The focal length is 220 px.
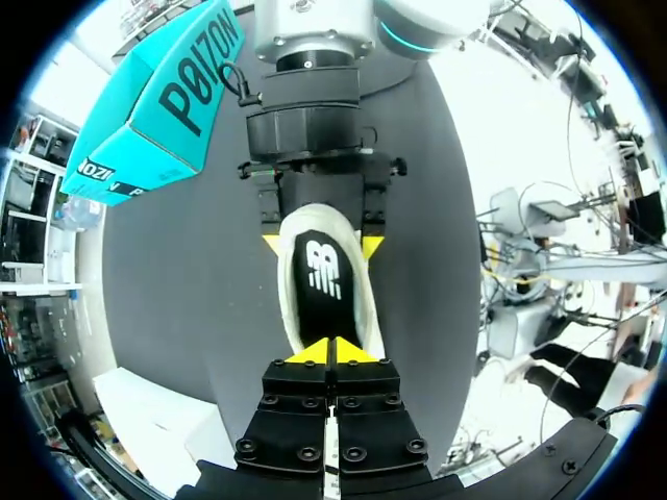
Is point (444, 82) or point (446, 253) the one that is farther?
point (444, 82)

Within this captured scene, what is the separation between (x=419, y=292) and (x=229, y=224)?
0.255 metres

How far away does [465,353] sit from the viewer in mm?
243

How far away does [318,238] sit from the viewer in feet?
0.700

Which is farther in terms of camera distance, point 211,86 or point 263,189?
point 211,86

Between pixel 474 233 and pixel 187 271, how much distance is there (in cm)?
40.2

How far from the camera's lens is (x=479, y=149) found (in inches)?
39.64

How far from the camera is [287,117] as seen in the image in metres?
0.090

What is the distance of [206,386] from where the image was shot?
0.253m

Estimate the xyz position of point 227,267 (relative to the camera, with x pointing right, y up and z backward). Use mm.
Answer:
(-139, -14, -261)

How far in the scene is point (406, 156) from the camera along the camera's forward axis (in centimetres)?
26.0

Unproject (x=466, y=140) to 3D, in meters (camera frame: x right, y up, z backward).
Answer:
(0.790, 0.701, -1.014)

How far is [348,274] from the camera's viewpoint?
21.4 centimetres

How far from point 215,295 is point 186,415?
0.197m

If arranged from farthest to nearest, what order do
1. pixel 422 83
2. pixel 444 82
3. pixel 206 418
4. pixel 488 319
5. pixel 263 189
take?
pixel 444 82
pixel 488 319
pixel 422 83
pixel 206 418
pixel 263 189

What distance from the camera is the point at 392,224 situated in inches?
10.07

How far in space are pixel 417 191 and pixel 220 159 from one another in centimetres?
27.9

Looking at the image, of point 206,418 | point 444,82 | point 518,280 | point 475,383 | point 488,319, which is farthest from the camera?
point 444,82

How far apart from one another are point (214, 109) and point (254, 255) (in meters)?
0.262

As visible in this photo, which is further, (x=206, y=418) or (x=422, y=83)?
(x=422, y=83)

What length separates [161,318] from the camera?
261 millimetres

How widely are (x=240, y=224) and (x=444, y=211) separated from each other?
0.863ft

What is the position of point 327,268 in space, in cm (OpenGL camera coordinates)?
(-0.7, -1.2, -21.5)
